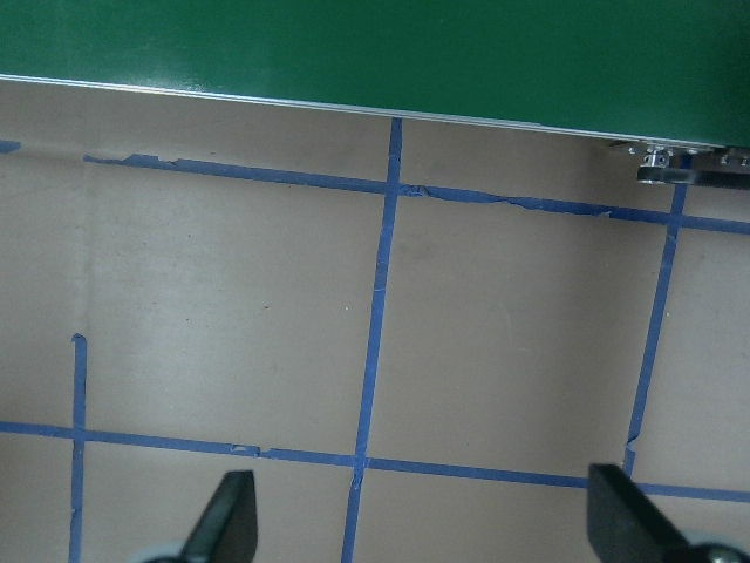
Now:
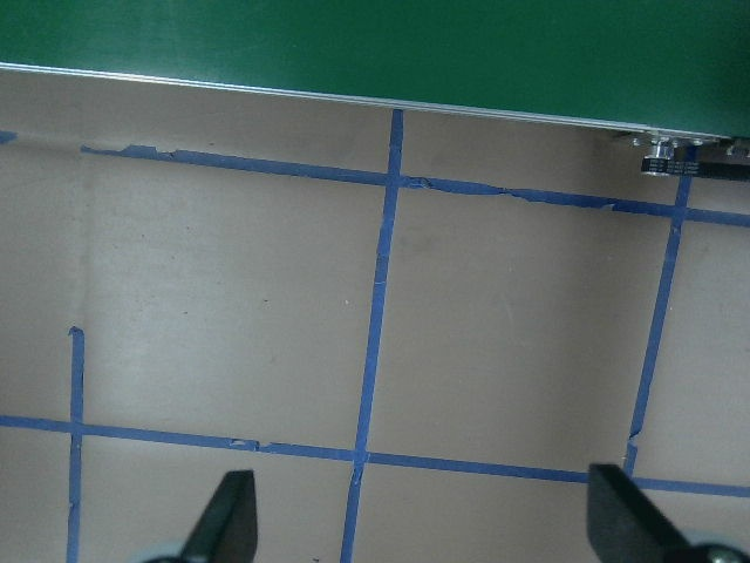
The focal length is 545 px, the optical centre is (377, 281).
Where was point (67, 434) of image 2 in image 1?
[69, 440]
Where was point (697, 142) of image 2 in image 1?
[692, 151]
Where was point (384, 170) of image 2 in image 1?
[384, 179]
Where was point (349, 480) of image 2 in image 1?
[349, 485]
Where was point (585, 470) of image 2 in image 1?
[583, 475]
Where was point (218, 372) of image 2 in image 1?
[219, 378]
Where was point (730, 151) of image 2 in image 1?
[724, 160]
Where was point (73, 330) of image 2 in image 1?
[75, 337]
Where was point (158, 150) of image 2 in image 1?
[161, 159]
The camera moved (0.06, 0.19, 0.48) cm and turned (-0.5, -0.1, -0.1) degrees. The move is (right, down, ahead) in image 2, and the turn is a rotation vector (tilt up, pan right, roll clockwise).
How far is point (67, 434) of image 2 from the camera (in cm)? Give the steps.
In image 1: (69, 440)
Lens distortion: small
With the camera's turn undone = (69, 440) rotated by (0.5, 0.1, 0.1) degrees = (71, 434)
Disparity in x = 71 − 67 = 4 px, too small to triangulate
Depth ≈ 47.3 cm
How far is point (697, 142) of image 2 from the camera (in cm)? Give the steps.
In image 1: (692, 151)
Lens distortion: small
With the camera's turn undone = (692, 151) rotated by (0.5, 0.1, 0.1) degrees = (694, 146)
Disparity in y = 146 − 142 = 4 px, too small to triangulate
Depth ≈ 37.5 cm
